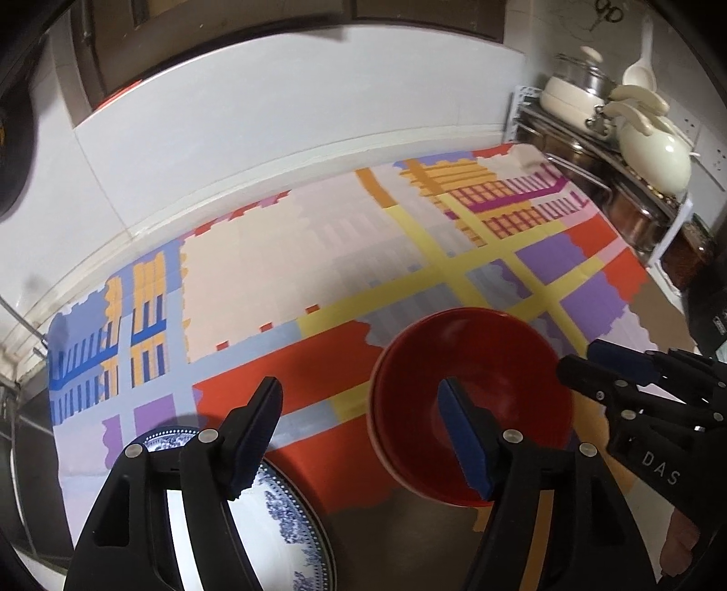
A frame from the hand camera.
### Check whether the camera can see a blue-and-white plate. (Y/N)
Y.

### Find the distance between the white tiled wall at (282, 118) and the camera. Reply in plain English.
The white tiled wall at (282, 118) appears at a camera distance of 29.0 centimeters.

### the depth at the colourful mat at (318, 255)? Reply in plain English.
From the lens, the colourful mat at (318, 255) is about 30.3 centimeters away.

